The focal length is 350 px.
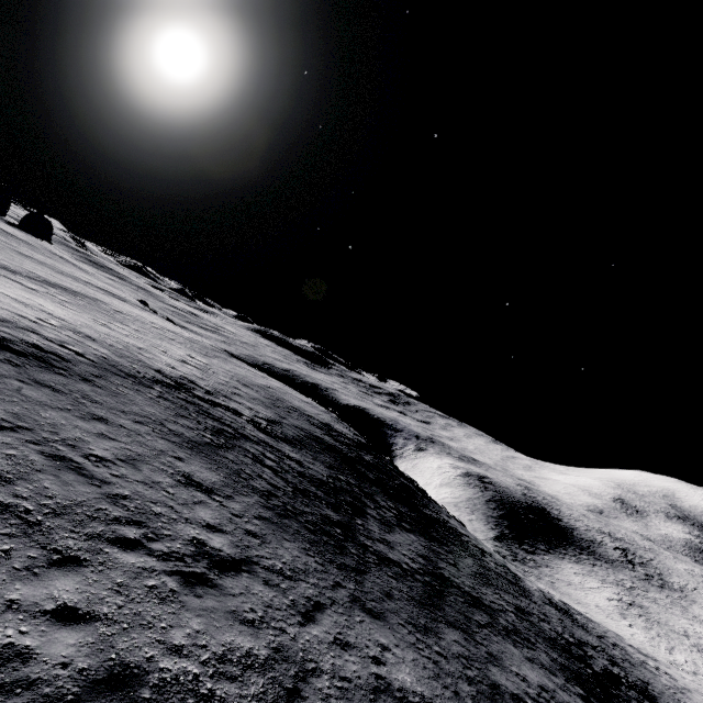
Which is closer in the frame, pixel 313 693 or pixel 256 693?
pixel 256 693

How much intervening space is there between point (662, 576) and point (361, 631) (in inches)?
4148

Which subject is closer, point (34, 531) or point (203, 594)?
point (34, 531)

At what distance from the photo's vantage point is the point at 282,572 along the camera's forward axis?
9375mm

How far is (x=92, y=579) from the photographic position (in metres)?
5.90

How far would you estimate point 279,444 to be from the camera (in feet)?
62.6

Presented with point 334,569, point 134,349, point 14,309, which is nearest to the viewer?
point 334,569

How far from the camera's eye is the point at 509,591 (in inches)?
865

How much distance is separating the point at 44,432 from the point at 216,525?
4.84 meters

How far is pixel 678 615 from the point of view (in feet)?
199

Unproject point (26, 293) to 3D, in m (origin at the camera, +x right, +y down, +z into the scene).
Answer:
(-18.64, -3.31, 20.19)

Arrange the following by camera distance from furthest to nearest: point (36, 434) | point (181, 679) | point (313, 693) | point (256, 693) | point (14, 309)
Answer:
point (14, 309) > point (36, 434) > point (313, 693) > point (256, 693) > point (181, 679)

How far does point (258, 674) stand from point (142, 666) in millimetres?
2099

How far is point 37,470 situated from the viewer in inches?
289

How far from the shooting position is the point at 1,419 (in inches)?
324

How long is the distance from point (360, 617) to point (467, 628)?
672 cm

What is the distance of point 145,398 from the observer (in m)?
14.3

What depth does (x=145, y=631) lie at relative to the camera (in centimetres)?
564

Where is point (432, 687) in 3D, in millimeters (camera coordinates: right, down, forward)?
(2082, 8652, 9062)

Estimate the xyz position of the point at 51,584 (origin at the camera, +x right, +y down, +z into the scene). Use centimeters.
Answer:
(-462, 359, 540)

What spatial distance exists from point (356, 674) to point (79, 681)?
5.62 m

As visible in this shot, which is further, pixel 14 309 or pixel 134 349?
pixel 134 349

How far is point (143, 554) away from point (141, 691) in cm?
261
